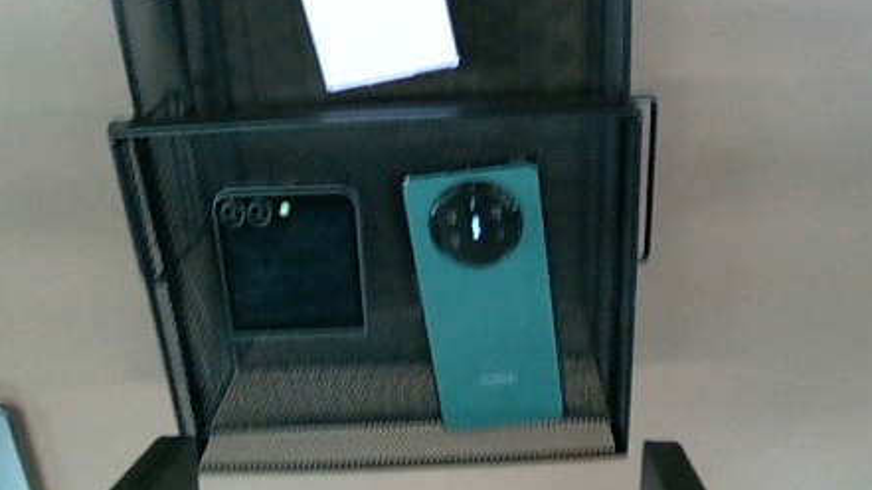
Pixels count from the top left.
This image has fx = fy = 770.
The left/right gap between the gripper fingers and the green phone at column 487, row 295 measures 18 millimetres right.
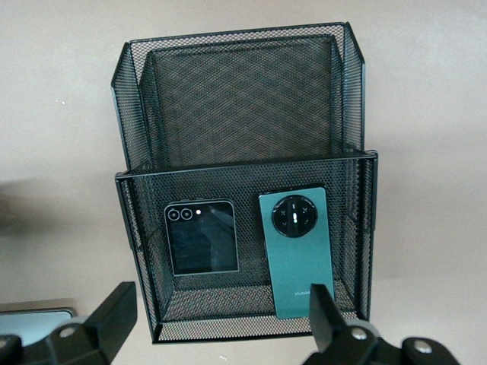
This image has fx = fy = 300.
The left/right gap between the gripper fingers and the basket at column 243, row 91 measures 11 millimetres right.
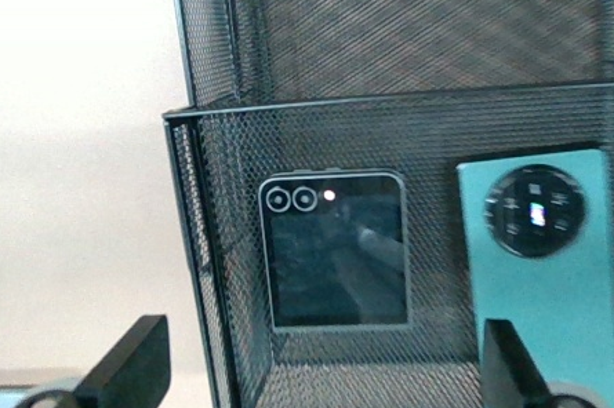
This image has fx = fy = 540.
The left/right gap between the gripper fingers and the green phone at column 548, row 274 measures 98 millimetres right.
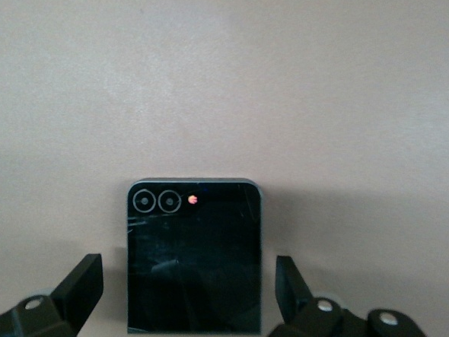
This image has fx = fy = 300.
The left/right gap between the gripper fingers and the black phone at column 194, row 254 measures 2 millimetres right.
